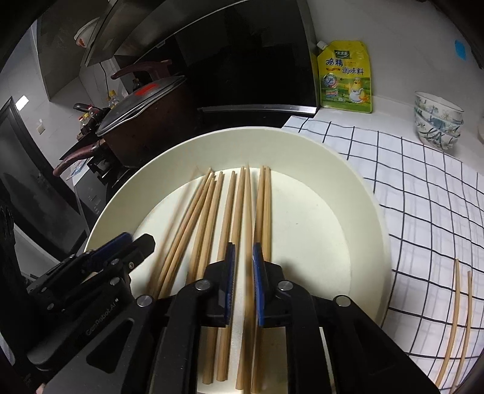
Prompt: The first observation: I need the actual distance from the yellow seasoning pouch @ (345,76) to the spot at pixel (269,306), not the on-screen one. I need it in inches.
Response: 18.2 inches

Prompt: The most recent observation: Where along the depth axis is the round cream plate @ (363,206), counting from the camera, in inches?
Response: 4.6 inches

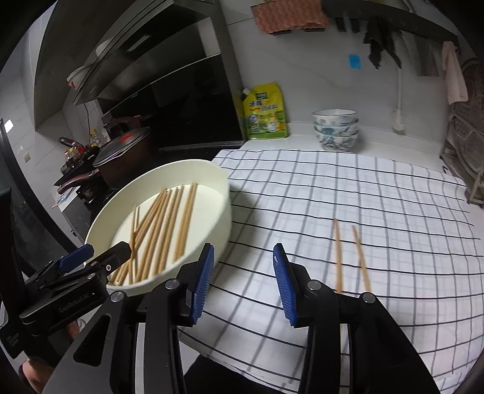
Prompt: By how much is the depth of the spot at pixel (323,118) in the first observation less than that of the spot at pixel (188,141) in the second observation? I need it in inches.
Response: 12.7 inches

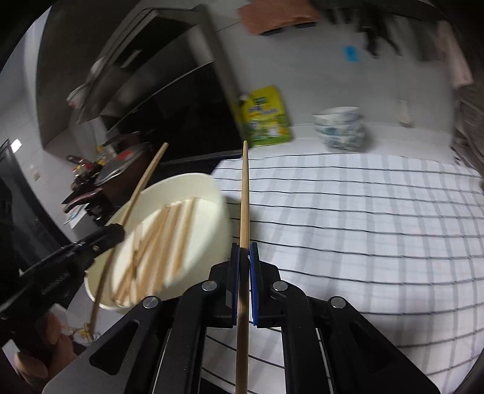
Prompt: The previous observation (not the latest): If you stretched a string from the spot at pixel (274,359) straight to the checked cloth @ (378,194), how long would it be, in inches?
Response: 12.8 inches

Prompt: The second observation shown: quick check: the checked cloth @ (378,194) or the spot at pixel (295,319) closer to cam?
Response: The spot at pixel (295,319)

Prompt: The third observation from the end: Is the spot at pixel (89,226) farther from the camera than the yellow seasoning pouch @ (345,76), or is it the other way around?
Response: The spot at pixel (89,226)

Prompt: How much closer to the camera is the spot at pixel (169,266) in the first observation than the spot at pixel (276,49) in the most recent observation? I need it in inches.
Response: 7.2 inches

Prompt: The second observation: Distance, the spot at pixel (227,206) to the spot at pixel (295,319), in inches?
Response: 7.7 inches

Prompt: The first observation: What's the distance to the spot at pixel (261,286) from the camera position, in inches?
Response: 3.2 inches

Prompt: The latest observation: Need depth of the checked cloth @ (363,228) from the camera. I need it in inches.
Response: 9.0 inches

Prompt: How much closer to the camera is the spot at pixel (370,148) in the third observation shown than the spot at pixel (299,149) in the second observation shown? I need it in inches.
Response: 4.0 inches

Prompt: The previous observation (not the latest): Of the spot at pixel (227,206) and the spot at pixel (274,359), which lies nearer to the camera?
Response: The spot at pixel (274,359)

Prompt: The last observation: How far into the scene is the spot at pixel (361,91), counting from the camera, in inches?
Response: 13.5 inches

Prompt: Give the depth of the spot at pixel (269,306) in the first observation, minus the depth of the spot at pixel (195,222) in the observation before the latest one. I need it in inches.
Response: -9.3 inches

